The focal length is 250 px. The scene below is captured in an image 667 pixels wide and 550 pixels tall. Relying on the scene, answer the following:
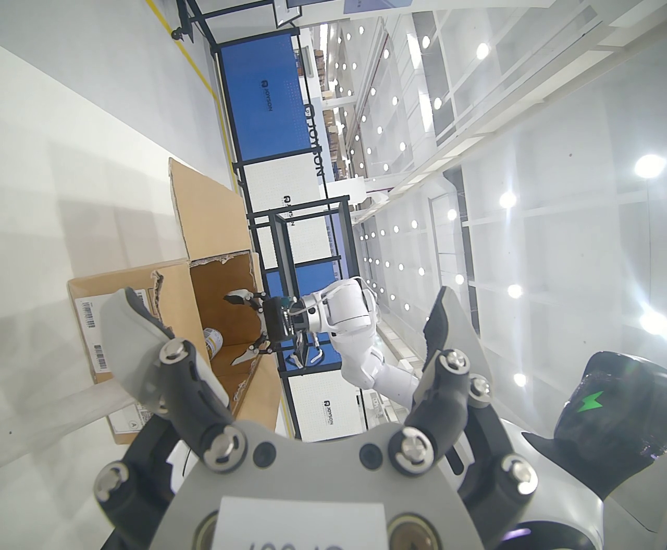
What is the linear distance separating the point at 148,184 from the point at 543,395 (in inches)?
231.52

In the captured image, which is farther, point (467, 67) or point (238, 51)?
point (467, 67)

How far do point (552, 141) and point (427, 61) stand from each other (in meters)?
2.668

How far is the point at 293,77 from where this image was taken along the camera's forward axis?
312.7 cm

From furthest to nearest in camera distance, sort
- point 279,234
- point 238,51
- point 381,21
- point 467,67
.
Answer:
point 381,21 > point 467,67 > point 238,51 > point 279,234

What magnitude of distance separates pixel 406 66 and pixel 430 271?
4.286 meters

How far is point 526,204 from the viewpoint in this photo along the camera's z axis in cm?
387.4

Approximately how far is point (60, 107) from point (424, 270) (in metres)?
6.541

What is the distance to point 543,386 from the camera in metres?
4.003

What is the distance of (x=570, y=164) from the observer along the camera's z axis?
3252mm

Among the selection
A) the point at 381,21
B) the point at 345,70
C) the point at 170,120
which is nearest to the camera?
the point at 170,120

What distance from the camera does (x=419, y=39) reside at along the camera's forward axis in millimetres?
4273

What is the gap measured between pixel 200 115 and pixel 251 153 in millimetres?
860

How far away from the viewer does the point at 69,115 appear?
320 mm

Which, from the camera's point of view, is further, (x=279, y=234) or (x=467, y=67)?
(x=467, y=67)

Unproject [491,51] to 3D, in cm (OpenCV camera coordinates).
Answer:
(256.6, -339.3, 339.1)

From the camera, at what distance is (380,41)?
462.4 centimetres

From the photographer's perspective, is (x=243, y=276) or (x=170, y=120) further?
(x=170, y=120)

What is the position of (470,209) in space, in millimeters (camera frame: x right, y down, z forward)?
(2960, -1375, 4758)

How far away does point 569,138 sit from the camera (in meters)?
3.191

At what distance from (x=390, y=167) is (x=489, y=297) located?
3816 millimetres

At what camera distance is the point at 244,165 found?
326.1cm

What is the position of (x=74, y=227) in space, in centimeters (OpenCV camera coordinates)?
(-33.1, -7.0, 31.8)
